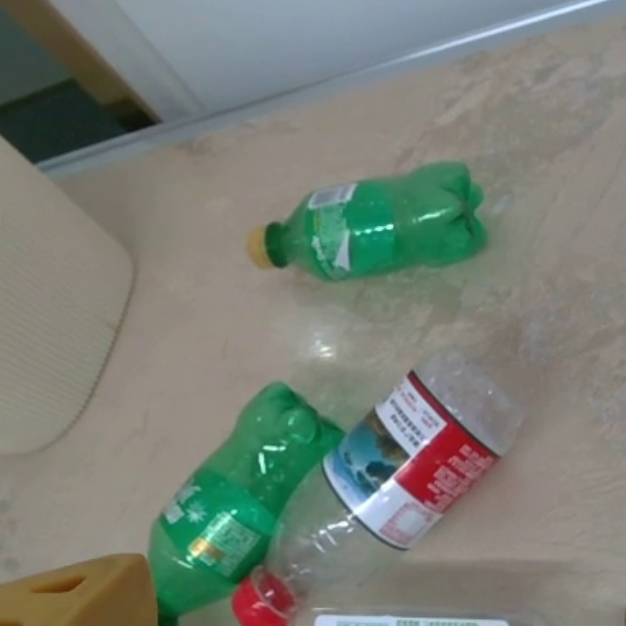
Compute the distance along the gripper's forward axis from the finger tips to the red-labelled bottle at [415, 456]. I need it in mm.
171 millimetres from the fingertips.

Must the jaws be moved left so they line up with the red-labelled bottle at [415, 456]?
no

